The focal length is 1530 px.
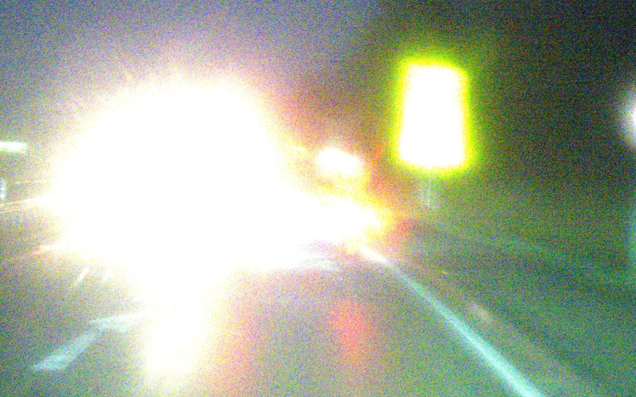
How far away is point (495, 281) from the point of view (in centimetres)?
5610

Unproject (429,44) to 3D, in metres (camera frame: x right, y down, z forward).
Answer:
(4.11, -5.66, 56.23)

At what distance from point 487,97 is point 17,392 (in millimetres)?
46833

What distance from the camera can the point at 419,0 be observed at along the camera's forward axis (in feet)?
184

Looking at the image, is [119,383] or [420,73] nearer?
[119,383]

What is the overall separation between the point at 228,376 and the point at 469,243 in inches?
1788

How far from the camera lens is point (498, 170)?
56.1 m

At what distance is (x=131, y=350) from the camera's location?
43.1 feet

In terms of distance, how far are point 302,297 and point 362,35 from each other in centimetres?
3787

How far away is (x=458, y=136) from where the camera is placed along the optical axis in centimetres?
5636

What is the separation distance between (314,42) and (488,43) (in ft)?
21.0

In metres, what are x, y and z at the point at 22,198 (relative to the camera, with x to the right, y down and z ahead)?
(-6.53, 0.00, 33.76)

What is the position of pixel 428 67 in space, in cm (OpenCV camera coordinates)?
(406, -479, 5628)

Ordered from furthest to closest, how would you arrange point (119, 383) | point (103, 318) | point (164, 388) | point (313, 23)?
1. point (313, 23)
2. point (103, 318)
3. point (119, 383)
4. point (164, 388)

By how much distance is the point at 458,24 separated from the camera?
5612 cm

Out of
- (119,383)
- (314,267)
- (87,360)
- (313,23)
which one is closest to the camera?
(119,383)

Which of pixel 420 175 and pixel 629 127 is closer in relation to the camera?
pixel 629 127

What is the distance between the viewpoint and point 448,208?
56.4m

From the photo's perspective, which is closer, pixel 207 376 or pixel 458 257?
pixel 207 376

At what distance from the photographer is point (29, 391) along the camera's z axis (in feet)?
34.6

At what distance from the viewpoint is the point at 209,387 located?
1041 cm

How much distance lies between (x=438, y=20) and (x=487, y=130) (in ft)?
14.5

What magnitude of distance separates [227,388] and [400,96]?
45901 millimetres
